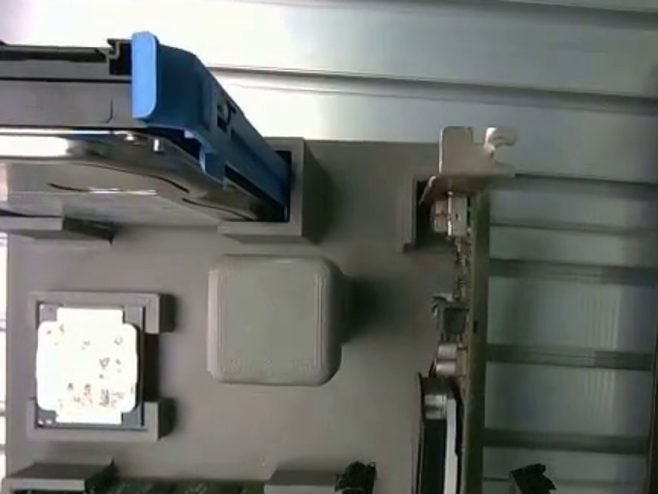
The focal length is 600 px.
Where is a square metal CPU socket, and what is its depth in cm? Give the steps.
Location: (96, 339)
Endpoints: (98, 294), (98, 441)
Span in pixels = 441 - 294 = 147 px
True span: about 6.4 cm
Depth = focal length * true span / span in pixels = 600 * 6.4 / 147 = 26.1 cm
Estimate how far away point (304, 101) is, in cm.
27.5
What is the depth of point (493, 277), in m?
0.277
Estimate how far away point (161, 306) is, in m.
0.263
